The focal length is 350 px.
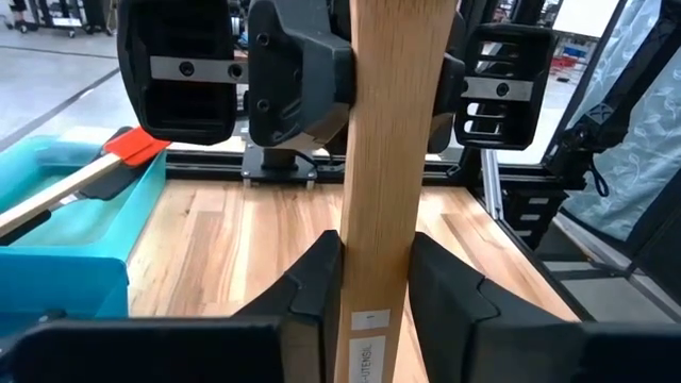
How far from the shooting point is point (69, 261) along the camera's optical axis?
0.31 metres

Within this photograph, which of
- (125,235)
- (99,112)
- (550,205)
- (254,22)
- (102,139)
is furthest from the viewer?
(99,112)

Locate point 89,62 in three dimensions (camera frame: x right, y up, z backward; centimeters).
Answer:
(-273.4, 143.4, -368.4)

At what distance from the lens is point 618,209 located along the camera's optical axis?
2061 millimetres

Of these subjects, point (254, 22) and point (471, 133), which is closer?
point (254, 22)

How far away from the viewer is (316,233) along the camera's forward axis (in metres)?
0.50

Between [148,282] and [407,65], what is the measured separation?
41.1 cm

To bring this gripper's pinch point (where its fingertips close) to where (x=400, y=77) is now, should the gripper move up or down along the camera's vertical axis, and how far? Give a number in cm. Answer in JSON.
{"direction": "up", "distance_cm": 4.6}

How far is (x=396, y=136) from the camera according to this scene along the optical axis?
0.08m

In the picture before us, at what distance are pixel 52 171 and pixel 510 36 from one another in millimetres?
637

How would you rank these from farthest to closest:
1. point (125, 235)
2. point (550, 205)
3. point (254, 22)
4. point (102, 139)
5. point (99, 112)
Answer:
point (99, 112) > point (550, 205) > point (102, 139) > point (125, 235) > point (254, 22)

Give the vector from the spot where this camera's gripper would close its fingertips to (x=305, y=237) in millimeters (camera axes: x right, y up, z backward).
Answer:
(-63, -42, -384)

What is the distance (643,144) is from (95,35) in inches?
239.48

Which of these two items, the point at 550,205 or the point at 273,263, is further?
the point at 550,205

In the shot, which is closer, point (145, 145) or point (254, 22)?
point (254, 22)

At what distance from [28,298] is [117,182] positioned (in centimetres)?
18.6

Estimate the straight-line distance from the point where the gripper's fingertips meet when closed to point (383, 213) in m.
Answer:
0.03

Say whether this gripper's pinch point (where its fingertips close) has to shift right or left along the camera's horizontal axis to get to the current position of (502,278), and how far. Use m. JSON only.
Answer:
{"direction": "right", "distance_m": 0.209}

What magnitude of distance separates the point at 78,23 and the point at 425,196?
5.56 metres

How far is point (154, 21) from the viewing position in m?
0.14

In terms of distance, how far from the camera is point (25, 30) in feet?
14.29

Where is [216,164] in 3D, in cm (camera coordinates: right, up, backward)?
(-22.2, 5.4, -60.4)

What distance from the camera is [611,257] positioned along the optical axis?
1.99 m

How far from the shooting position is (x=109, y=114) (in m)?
2.63

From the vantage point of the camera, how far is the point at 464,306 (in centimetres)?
6.4

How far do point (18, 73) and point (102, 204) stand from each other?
386.3 cm

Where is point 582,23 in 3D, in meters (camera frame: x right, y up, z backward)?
(1.745, 1.247, -2.486)
